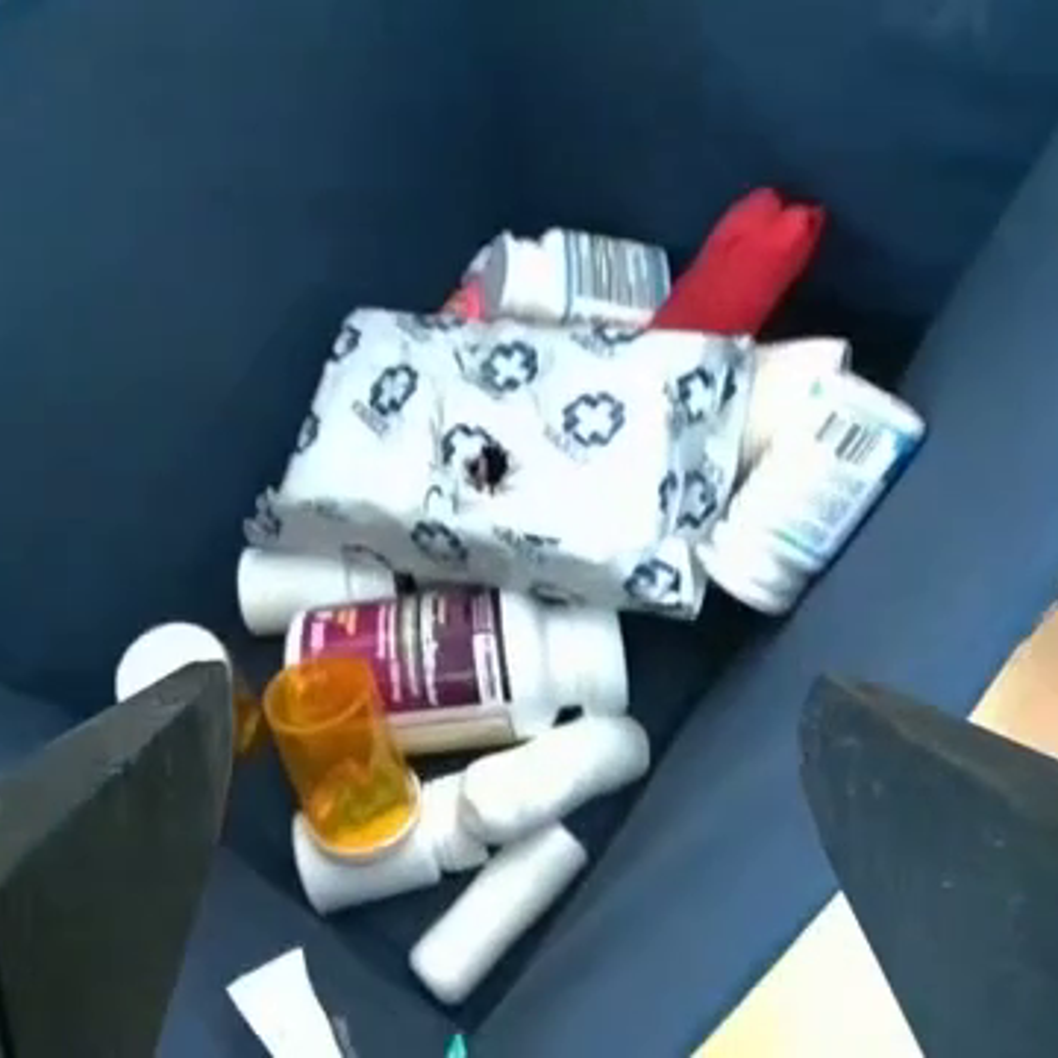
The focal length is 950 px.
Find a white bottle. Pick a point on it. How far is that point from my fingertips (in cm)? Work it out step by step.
Where the fingertips would meet: at (514, 706), depth ≈ 11.0 cm
White bottle: at (489, 656), depth ≈ 37.5 cm
Ahead = object depth - fingertip depth = 37.5 - 11.0 = 26.5 cm
Right of the fingertips ≈ 1.5 cm
Down from the fingertips ≈ 2.7 cm
Distance = √(ahead² + right² + down²) = √(26.5² + 1.5² + 2.7²) = 26.7 cm
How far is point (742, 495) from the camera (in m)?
0.355
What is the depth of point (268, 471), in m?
0.413
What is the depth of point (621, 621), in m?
0.401
